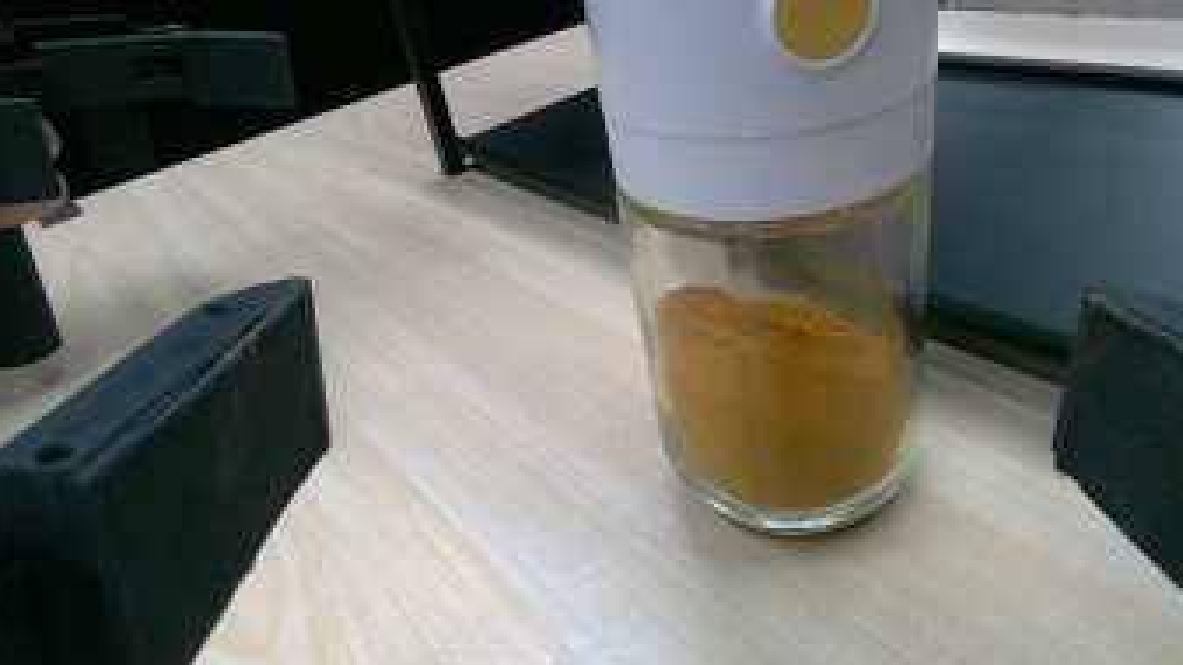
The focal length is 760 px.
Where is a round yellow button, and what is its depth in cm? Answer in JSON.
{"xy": [824, 5], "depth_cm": 10.7}
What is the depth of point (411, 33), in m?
0.347
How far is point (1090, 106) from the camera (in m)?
0.304
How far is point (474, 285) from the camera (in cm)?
28.4
